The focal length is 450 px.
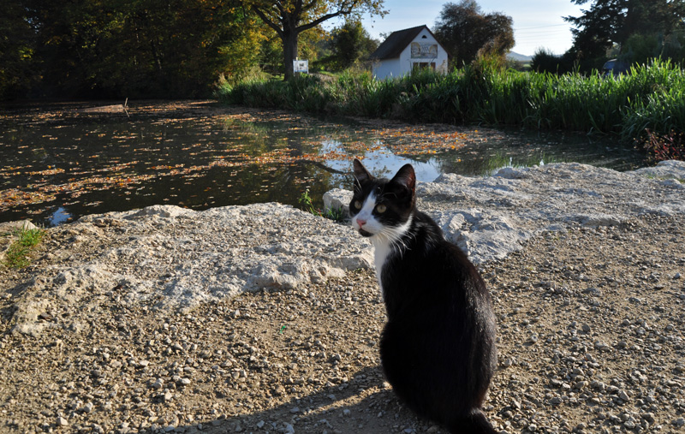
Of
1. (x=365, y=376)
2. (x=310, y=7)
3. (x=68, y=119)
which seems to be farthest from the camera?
(x=310, y=7)

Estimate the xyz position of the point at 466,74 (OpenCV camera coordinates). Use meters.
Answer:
(3.34, -3.86, 12.16)

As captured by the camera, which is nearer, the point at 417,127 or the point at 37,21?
the point at 417,127

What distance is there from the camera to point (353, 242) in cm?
368

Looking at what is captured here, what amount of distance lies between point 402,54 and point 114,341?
3925 cm

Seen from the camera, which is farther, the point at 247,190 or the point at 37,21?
the point at 37,21

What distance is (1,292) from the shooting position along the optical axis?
120 inches

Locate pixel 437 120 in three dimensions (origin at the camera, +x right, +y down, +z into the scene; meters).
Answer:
(2.66, -2.69, 12.52)

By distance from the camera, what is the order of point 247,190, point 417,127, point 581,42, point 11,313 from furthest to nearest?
point 581,42 → point 417,127 → point 247,190 → point 11,313

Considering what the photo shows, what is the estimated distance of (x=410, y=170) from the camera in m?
2.12

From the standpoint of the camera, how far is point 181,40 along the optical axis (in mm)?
29609

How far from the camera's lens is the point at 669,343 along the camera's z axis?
2420mm

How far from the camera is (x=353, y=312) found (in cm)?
289

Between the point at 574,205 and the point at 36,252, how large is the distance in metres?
4.90

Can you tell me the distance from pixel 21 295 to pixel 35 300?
6.4 inches

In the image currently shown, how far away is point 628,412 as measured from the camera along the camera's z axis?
197 cm

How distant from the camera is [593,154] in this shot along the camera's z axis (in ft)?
25.4

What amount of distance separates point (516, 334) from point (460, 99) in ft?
34.8

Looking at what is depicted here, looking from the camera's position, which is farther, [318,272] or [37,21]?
[37,21]

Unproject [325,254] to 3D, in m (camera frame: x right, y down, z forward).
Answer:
(-0.13, 0.29, 3.48)

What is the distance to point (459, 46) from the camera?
137ft

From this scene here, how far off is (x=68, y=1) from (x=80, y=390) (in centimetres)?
3780

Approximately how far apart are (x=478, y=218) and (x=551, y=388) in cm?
205
